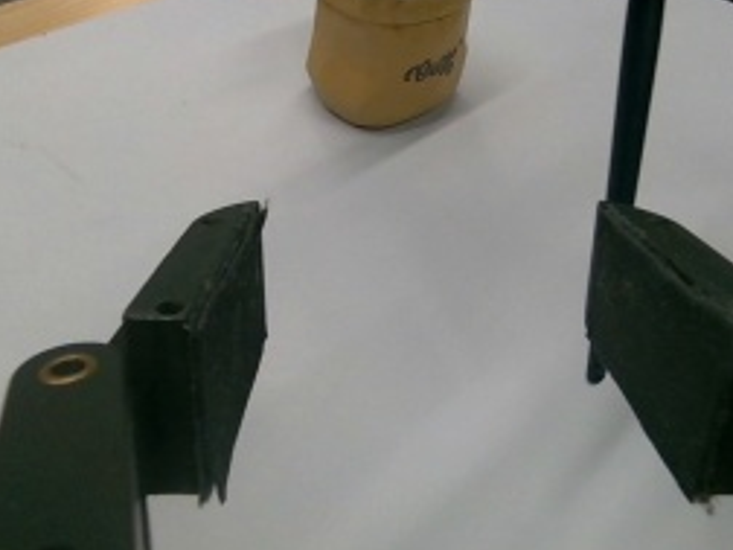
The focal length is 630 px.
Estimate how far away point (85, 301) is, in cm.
25.0
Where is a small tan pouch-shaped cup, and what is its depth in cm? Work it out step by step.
Location: (388, 45)
Edges: (315, 16), (463, 35)
Size in pixels = √((463 - 315)² + (35 - 16)²) = 149 px
Physical size ≈ 7.3 cm
Depth = focal length × physical size / size in pixels = 630 × 7.3 / 149 = 30.9 cm
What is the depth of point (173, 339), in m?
0.069
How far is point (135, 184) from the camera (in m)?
0.296
